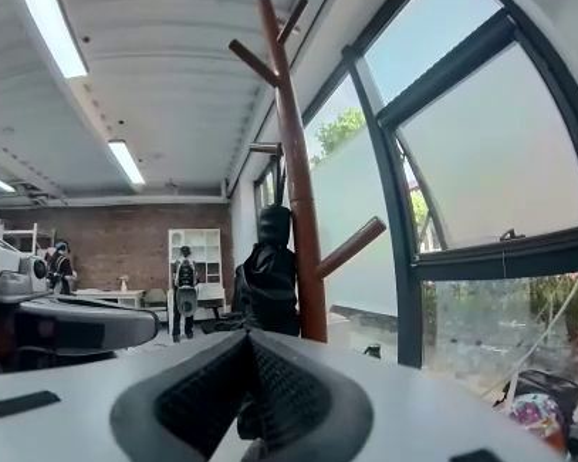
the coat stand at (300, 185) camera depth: 0.27 m
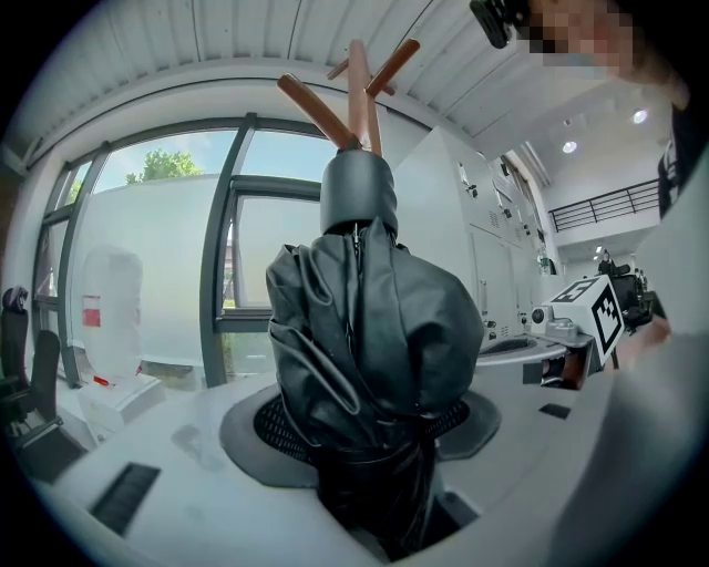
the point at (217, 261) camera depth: 0.75 m
